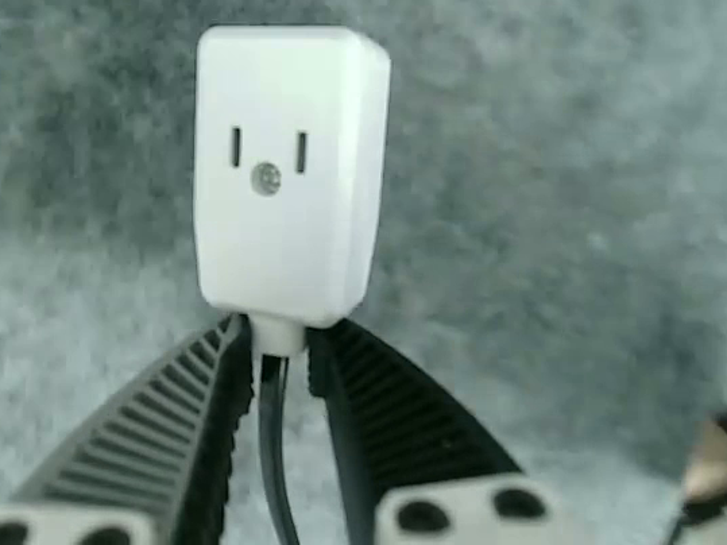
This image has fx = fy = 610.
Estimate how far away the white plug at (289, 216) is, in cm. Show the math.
Real span ≈ 6.2 cm
Endpoints: (286, 355), (294, 28)
Apparent span = √((294 − 286)² + (355 − 28)²) = 327 px
Depth = focal length × real span ÷ apparent span = 610 × 6.2 ÷ 327 = 11.6 cm
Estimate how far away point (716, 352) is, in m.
0.190
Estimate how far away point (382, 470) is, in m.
0.084
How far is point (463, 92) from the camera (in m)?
0.133
